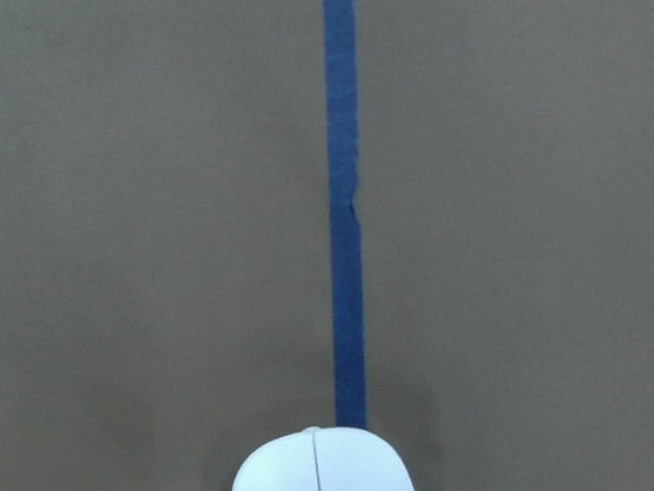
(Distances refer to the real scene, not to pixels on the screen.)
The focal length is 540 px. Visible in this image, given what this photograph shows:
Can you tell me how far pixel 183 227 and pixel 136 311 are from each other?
0.032 meters

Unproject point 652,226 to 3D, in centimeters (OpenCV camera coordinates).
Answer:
(10.8, -0.6, 17.9)

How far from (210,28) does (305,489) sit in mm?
146

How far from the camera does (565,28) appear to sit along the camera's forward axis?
0.590 feet

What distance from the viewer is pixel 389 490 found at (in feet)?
0.507

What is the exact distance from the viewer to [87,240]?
0.180 m

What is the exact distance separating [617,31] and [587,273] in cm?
8.1

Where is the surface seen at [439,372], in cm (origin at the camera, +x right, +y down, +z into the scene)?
(3.7, 4.2, 17.8)

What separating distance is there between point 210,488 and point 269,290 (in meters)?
0.068

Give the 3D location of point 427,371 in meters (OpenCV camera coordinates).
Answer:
(0.033, 0.042, 0.178)

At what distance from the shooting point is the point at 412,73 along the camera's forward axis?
0.180 metres

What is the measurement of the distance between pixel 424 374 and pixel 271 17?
127 mm

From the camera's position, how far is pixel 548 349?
0.586 ft

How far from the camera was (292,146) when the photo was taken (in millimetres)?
180

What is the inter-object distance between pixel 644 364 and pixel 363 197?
109 millimetres

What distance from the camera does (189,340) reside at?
0.588ft

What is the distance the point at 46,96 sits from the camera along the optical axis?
0.180m

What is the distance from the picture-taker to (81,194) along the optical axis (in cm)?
18.0
